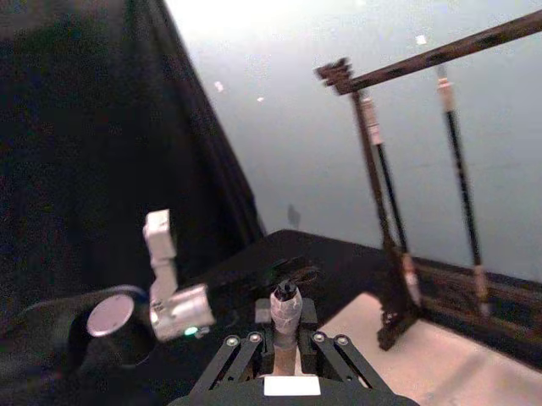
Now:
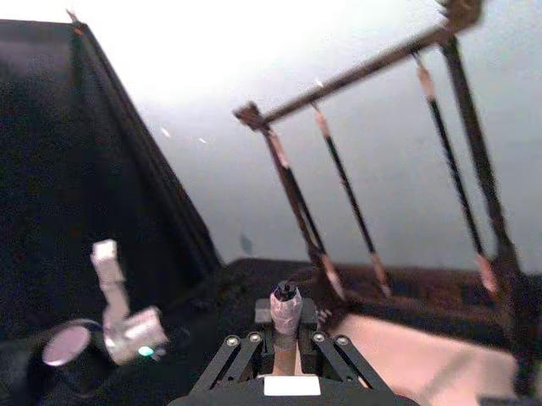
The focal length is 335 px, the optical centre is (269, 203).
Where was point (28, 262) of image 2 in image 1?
[75, 211]
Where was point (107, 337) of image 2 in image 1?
[153, 312]
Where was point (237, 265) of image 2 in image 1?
[284, 238]
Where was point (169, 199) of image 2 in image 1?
[217, 160]
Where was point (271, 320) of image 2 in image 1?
on the gripper
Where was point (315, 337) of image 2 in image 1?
on the gripper
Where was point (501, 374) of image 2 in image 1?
out of view
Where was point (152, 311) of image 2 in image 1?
[202, 290]
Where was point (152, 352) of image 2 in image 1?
[196, 330]
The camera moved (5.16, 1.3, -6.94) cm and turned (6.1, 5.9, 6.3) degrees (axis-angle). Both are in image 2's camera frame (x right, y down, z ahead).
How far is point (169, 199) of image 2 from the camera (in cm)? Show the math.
Match in image 1: (217, 160)
Lens distortion: small
With the camera's turn undone = (217, 160) rotated by (-6.1, -5.9, -6.3) degrees = (179, 203)
Shift in x = 179 - 169 = 10 px
Pixels from centre = 179 - 269 = -90 px
Depth = (focal length × move right - pixels from centre × move ahead) / shift = (335 × 5.16 - (-90) × (-6.94)) / 10 = (1728.6 - 624.6) / 10 = 1104 / 10 = 110.4 cm
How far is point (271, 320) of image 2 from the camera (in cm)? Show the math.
Match in image 1: it moves with the camera, so can't triangulate
Estimated depth ≈ 14.3 cm
